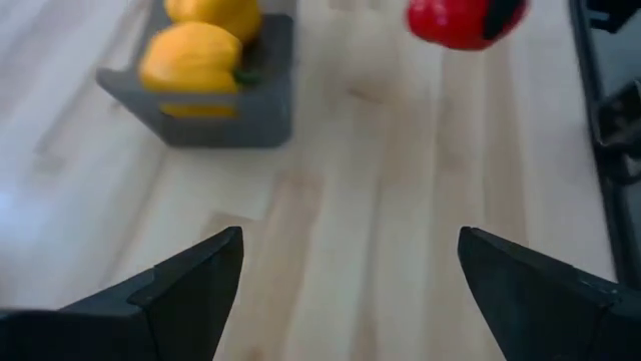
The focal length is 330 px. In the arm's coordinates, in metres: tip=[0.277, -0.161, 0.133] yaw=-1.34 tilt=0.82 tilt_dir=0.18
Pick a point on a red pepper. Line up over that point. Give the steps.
Red pepper: pixel (462, 24)
Spot straight below the gripper: (327, 298)
Offset right in the image: about 0.092 m
Offset up in the image: about 0.172 m
Image right, in the arm's axes = (cos(yaw), sin(yaw)) = (cos(-1.34), sin(-1.34)) = (0.229, -0.973)
Image up, in the arm's axes = (-sin(yaw), cos(yaw)) = (0.973, 0.229)
Move = offset right * image right + offset up * image up = 0.092 * (0.229, -0.973) + 0.172 * (0.973, 0.229) = (0.188, -0.050) m
Goal = tip + move = (0.277, -0.161) + (0.188, -0.050) = (0.465, -0.211) m
Length of the move = sqrt(0.188^2 + (-0.050)^2) = 0.195 m
Lined up before moving (within 0.02 m)? 0.195 >= 0.02, so no
